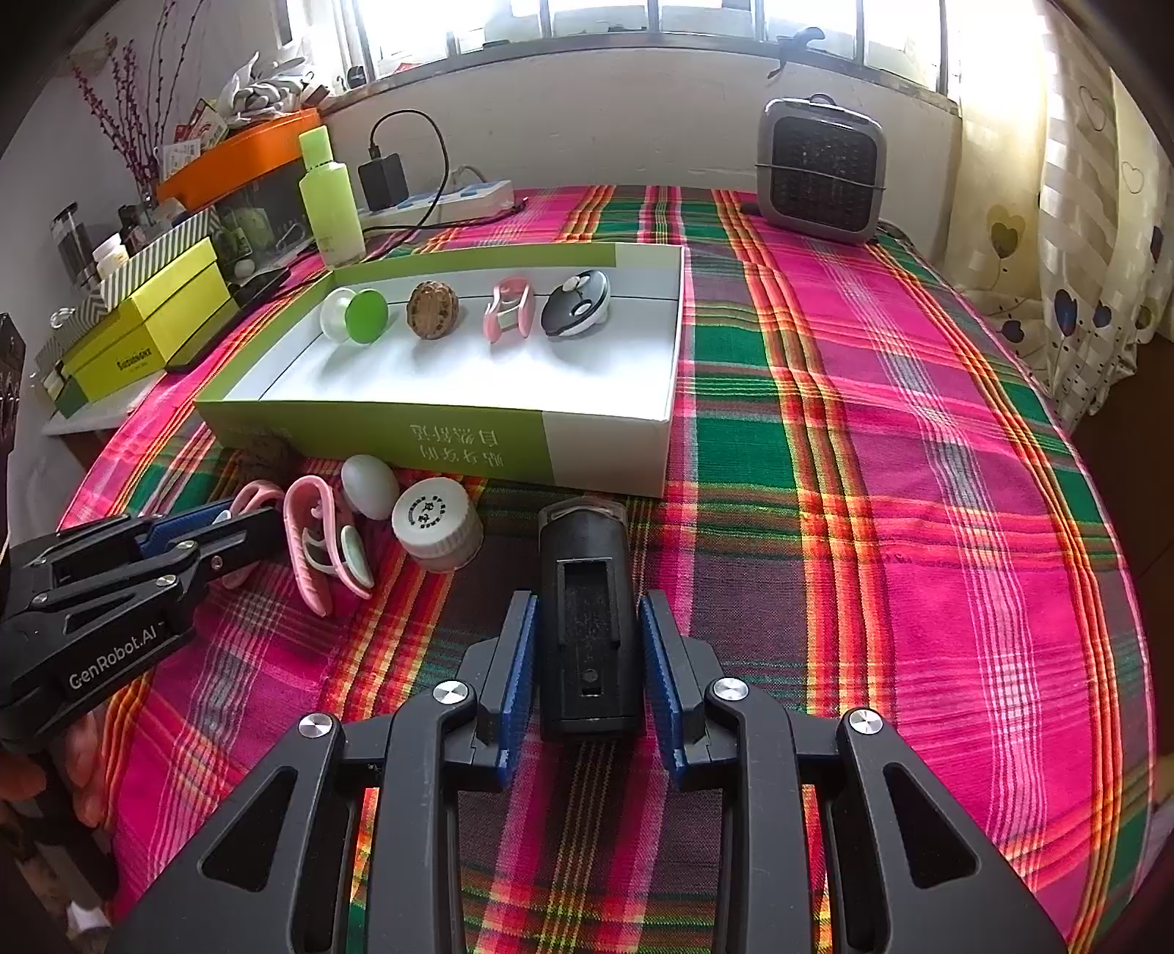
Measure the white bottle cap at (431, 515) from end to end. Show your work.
True size ≈ 3.1 cm
Edge pixels: (413, 484), (460, 566)
Apparent size = √((460 − 413)² + (566 − 484)²) = 95 px
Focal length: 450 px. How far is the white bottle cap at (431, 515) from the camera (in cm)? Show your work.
Distance from the camera = focal length × true size ÷ apparent size = 450 × 3.1 ÷ 95 = 14.7 cm
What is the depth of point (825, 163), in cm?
26.8
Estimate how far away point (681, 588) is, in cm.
13.4
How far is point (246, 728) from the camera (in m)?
0.11
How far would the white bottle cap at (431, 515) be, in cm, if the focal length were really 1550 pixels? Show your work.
Distance from the camera = focal length × true size ÷ apparent size = 1550 × 3.1 ÷ 95 = 50.6 cm
